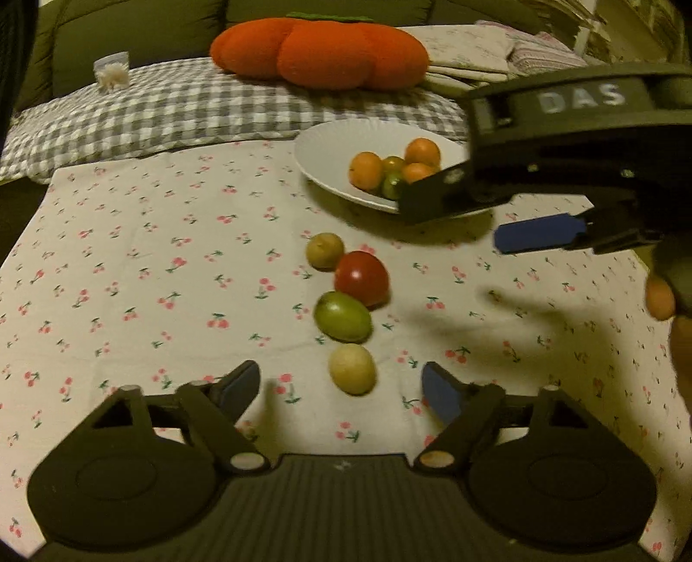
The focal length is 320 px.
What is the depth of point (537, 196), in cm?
37.8
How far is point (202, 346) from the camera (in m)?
0.186
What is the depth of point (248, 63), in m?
0.350
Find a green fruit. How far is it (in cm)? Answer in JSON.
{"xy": [342, 317], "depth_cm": 18.7}
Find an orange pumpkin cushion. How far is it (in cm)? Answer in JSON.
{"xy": [320, 55], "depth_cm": 33.1}
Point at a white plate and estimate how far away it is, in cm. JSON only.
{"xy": [325, 149], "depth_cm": 32.3}
